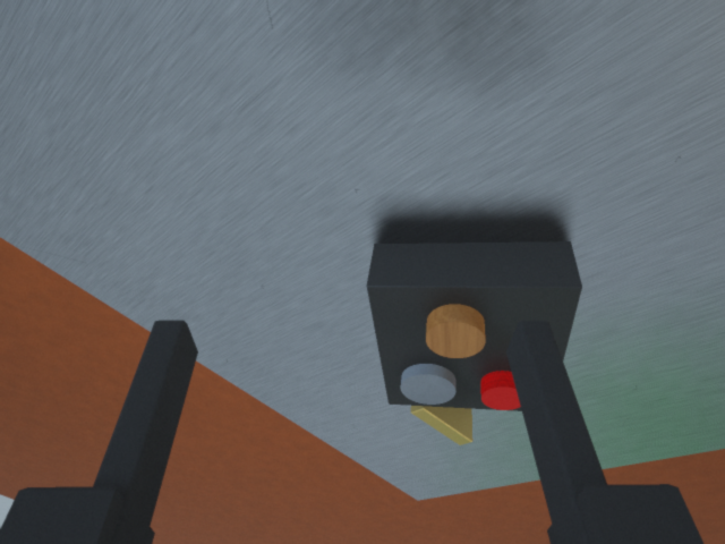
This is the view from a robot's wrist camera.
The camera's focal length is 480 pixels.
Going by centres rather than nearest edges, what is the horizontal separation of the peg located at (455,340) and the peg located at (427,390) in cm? 5.8 cm
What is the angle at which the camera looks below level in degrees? 45 deg
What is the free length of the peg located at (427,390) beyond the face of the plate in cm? 0.8 cm
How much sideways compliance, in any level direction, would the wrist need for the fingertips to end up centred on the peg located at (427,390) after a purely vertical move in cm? 14.8 cm
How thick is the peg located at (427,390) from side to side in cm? 3.4 cm
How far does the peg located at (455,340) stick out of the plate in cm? 1.2 cm
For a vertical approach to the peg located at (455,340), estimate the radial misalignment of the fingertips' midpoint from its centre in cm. 9.7 cm
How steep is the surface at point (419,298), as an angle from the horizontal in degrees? 0 deg
